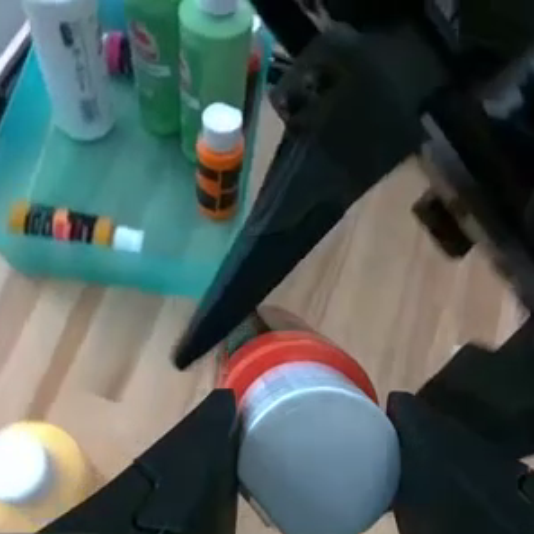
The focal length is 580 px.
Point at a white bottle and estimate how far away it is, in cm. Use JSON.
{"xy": [74, 47], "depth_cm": 40.5}
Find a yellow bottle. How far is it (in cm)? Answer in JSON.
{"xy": [31, 475], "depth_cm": 22.9}
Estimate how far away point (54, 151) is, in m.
0.489
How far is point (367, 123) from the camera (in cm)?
12.5
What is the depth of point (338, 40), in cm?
12.2
